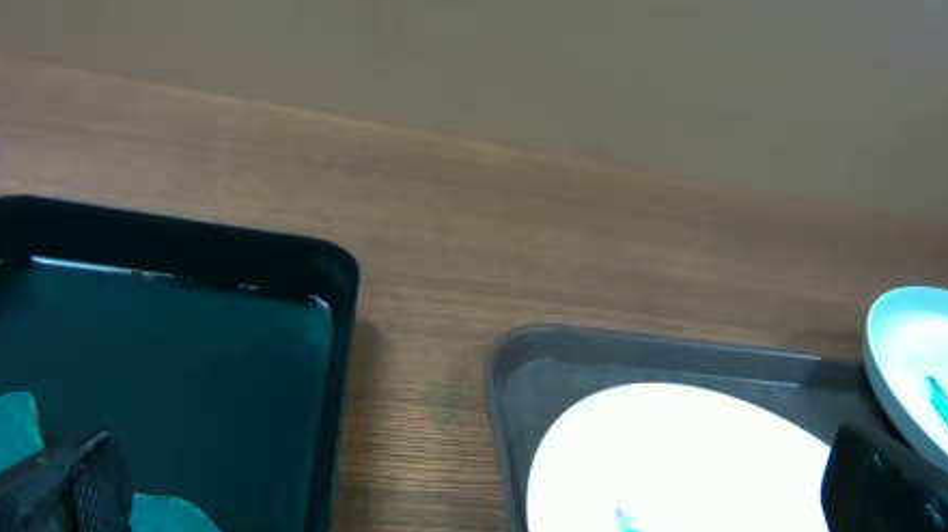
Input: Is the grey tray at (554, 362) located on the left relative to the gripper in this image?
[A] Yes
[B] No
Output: [B]
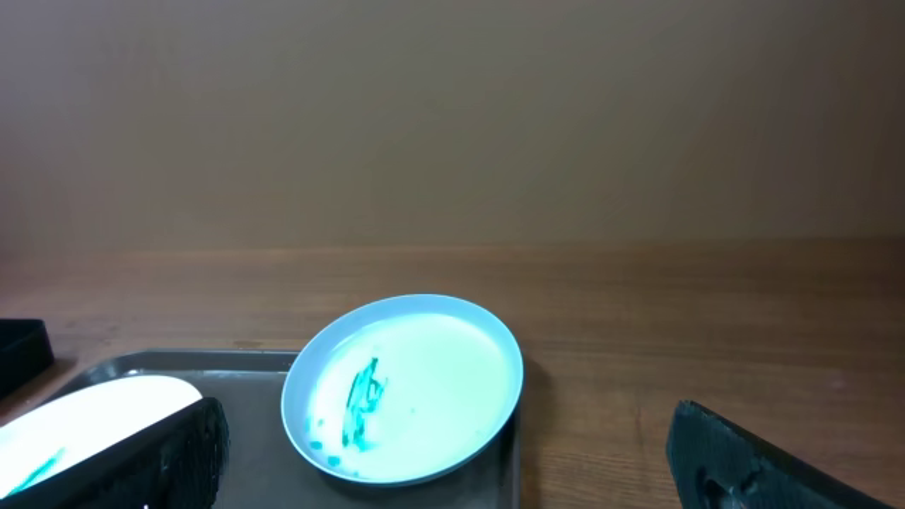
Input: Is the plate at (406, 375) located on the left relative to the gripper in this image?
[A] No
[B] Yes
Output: [B]
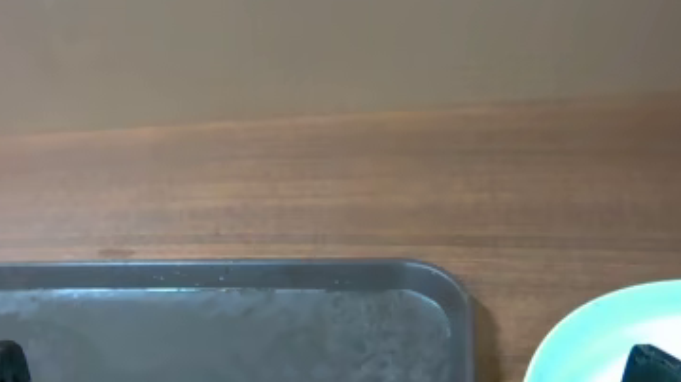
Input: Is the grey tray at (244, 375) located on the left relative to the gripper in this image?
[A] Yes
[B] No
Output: [A]
